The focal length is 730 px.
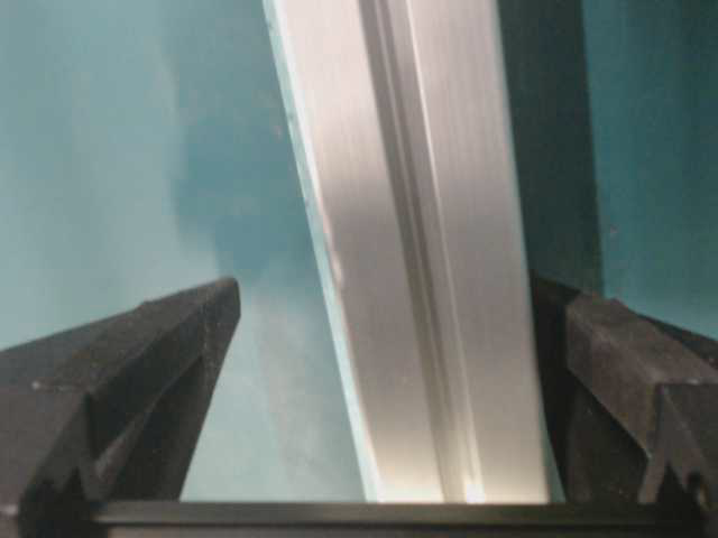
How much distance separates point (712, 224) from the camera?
16.3cm

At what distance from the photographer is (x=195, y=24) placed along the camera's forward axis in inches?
6.23

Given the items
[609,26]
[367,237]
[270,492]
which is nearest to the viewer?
[367,237]

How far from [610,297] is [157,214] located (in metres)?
0.109

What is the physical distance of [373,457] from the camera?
0.433 ft

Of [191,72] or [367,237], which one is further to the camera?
[191,72]

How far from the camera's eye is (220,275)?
17.8cm

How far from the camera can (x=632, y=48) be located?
152 millimetres

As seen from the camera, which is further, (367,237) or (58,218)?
(58,218)

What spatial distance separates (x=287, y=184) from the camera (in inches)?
6.59

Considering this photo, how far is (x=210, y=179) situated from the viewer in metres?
0.169

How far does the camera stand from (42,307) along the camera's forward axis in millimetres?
187

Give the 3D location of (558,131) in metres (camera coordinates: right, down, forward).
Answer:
(0.044, -0.032, 0.159)

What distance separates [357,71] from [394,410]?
5.8 centimetres

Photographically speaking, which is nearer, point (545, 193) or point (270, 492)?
point (545, 193)

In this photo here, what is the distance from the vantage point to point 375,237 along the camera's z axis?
119 millimetres

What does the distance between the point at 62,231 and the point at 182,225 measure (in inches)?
1.22

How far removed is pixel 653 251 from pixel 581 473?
61mm

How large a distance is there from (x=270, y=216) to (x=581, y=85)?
0.075 m

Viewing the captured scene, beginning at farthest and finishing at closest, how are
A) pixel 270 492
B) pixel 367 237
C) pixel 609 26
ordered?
pixel 270 492, pixel 609 26, pixel 367 237

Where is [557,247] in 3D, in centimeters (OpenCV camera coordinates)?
(4.6, -0.7, 16.7)

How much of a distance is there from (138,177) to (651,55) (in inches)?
4.59

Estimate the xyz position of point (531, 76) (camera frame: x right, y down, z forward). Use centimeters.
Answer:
(3.8, -4.3, 15.5)
